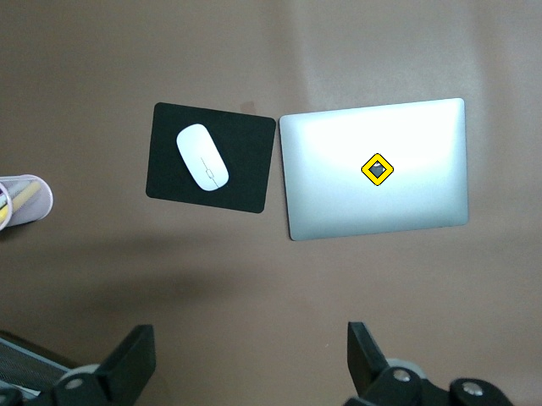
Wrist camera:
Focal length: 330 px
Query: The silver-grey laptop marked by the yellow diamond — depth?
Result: Somewhere near 54 cm.
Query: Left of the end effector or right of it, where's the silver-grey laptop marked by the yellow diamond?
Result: The silver-grey laptop marked by the yellow diamond? right.
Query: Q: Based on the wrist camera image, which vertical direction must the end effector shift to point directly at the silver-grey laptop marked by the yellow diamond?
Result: Up, in the camera frame.
